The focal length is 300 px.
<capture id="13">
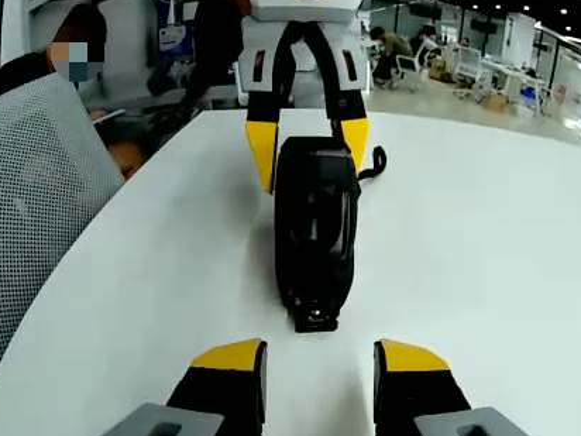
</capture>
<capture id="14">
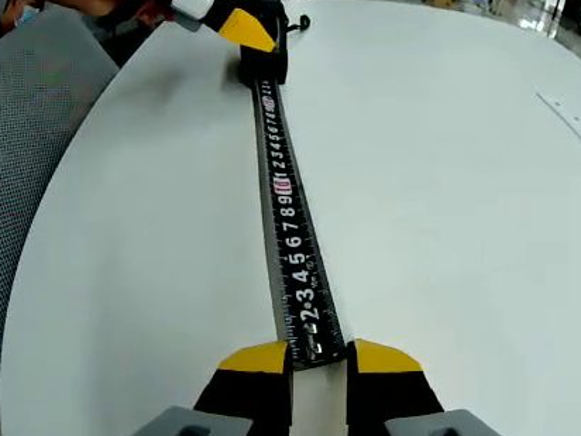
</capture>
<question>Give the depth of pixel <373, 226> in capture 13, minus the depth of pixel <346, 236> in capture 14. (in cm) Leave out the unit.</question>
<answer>7.4</answer>
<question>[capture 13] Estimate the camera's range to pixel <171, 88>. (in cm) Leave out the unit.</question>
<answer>110.4</answer>
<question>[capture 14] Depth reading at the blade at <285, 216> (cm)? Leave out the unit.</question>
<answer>16.5</answer>
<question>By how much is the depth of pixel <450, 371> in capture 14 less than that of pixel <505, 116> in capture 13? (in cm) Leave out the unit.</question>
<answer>277.5</answer>
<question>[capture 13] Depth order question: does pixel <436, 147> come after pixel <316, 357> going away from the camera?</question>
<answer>Yes.</answer>
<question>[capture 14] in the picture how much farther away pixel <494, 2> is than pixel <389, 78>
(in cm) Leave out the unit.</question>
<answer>253.9</answer>
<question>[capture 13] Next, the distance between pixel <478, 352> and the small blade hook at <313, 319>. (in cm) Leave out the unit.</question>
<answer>10.3</answer>
